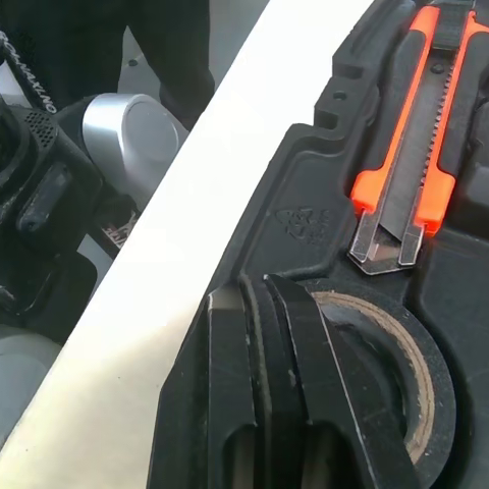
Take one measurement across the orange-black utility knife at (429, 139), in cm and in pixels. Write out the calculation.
Actual size ≈ 2.8 cm
Opposite edges: (377, 123), (463, 151)
Apparent size = √((463 − 377)² + (151 − 123)²) = 90 px
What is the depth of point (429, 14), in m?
0.165
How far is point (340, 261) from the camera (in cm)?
10.8
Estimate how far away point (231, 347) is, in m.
0.066
